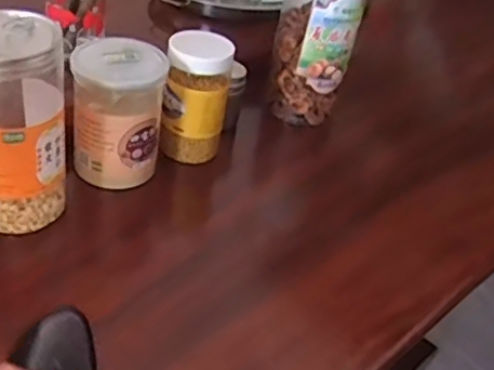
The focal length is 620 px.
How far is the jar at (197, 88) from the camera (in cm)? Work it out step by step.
Endpoints: (203, 30), (189, 164)
True size ~ 13.1 cm
Size in pixels = sqrt((203 - 189)**2 + (164 - 30)**2) = 135 px
Distance from the camera = focal length * true size / size in pixels = 620 * 13.1 / 135 = 60.2 cm
